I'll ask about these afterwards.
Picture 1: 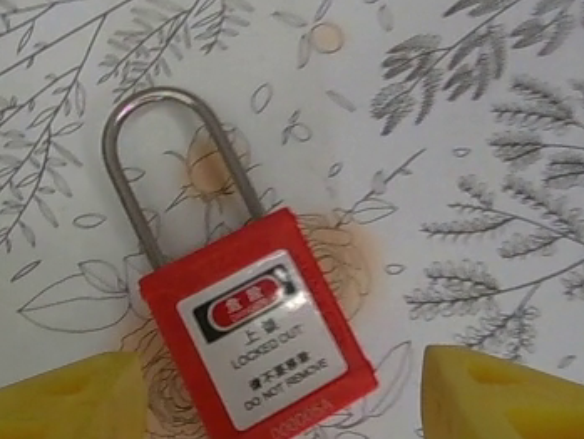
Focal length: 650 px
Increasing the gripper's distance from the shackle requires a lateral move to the right.
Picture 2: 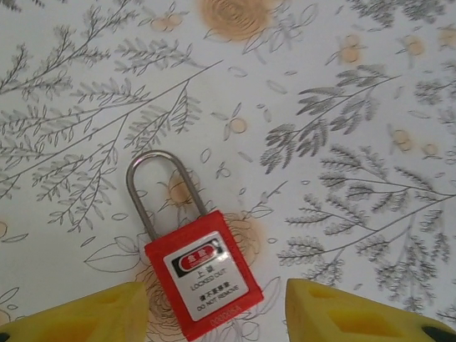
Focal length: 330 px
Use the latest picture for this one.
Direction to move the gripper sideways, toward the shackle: left.
